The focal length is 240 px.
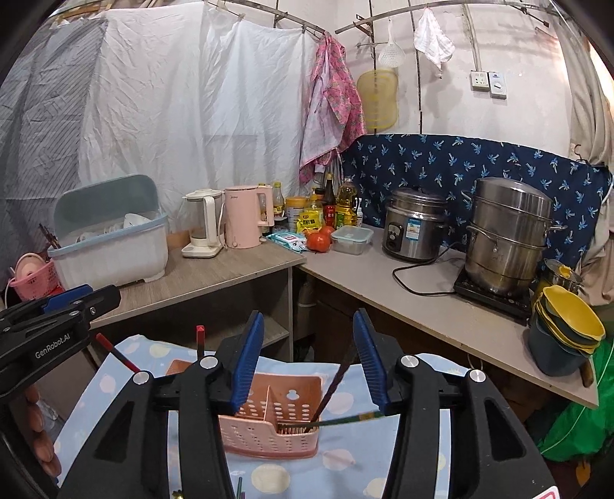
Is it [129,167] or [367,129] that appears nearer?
[129,167]

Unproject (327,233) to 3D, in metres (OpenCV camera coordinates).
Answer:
(0.078, -0.100, 0.962)

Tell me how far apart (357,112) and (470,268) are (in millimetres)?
994

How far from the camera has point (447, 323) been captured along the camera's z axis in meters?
0.518

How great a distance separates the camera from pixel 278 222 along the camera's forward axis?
1080 millimetres

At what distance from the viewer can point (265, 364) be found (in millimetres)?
426

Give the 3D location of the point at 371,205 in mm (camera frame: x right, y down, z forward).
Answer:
(360, -299, 1310)

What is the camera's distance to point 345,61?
104.0 centimetres

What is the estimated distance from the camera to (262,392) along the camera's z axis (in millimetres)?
264

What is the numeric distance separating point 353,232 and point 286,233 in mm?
288

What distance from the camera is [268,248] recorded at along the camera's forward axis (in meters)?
0.895

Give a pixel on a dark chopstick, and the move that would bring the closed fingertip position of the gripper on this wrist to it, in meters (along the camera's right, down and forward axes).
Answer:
(334,388), offset (0.024, 0.094, 0.083)

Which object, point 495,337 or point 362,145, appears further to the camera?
point 362,145

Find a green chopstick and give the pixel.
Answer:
[345,419]

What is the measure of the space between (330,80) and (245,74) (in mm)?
487

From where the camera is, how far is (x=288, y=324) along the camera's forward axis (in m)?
0.968

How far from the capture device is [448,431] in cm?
25.4

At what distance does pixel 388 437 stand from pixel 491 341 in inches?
14.62

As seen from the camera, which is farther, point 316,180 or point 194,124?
point 316,180
